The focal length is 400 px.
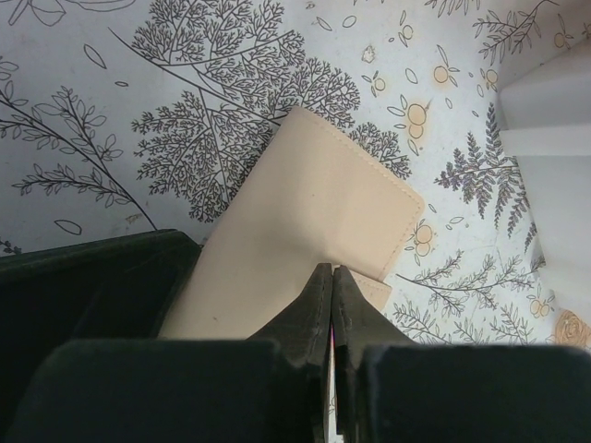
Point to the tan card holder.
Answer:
[309,208]

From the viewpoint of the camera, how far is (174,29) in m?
0.150

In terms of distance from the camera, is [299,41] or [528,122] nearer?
[299,41]

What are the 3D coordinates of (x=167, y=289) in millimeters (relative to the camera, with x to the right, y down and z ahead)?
(-44, 24, 143)

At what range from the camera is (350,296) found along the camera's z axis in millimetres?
107

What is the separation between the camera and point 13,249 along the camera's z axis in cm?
14.4

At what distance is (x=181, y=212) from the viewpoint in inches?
6.28

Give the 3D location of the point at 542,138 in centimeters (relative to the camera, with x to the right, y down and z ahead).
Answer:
(11.9, -4.0, 18.1)

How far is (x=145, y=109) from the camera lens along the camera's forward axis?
0.150 metres

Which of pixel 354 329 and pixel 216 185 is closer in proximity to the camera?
pixel 354 329

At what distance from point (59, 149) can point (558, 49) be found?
0.251m

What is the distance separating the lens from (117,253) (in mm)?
130

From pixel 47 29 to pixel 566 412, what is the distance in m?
0.167

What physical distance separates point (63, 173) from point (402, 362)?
14.6cm

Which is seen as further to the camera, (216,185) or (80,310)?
(216,185)

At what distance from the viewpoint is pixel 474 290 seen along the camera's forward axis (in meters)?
0.218

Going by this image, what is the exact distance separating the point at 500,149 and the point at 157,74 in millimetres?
173

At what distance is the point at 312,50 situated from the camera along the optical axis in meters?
0.167
